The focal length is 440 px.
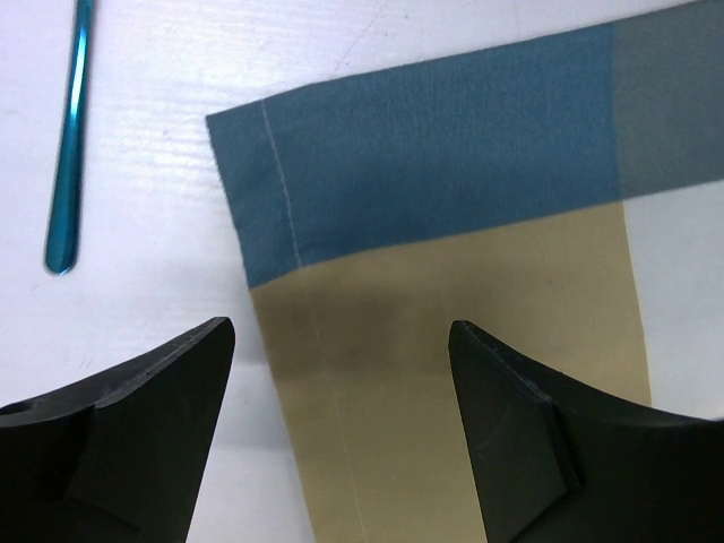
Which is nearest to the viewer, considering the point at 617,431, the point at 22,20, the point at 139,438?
the point at 617,431

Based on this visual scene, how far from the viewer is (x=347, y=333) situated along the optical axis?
0.180m

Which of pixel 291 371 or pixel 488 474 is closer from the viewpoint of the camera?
pixel 488 474

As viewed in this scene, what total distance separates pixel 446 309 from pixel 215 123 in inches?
4.48

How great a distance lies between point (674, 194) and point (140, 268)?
0.695ft

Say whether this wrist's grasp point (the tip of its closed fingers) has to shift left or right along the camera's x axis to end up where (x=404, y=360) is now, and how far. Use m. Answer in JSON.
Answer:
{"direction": "right", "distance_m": 0.025}

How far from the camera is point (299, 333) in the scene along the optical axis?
0.179 metres

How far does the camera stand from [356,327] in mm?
179

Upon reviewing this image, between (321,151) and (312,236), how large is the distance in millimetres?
33

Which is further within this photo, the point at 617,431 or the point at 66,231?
the point at 66,231

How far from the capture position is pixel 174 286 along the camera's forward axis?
0.571 ft

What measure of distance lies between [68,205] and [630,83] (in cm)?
21.5

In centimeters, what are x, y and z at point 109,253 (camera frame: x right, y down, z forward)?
(-9.7, -1.0, 17.1)

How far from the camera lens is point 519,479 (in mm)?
86

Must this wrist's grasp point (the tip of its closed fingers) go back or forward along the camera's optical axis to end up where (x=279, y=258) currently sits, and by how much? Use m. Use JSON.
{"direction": "forward", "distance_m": 0.024}

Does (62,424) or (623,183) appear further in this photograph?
(623,183)

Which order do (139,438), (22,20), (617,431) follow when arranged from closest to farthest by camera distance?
(617,431), (139,438), (22,20)

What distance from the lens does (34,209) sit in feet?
0.547

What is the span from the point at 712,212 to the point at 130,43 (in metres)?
0.230

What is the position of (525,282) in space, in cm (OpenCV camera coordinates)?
(6.8, 0.1, 17.8)

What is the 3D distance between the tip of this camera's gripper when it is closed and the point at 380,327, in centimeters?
3.4

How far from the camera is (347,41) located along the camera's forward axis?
0.159 metres

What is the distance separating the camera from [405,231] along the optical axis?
173 millimetres

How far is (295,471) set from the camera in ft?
0.628

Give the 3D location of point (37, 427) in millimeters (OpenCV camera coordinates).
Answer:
(-44, 20, 60)

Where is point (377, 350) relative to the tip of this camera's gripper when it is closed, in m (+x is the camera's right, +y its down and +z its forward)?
(0.014, 0.012, 0.032)

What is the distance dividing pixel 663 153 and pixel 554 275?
0.060m
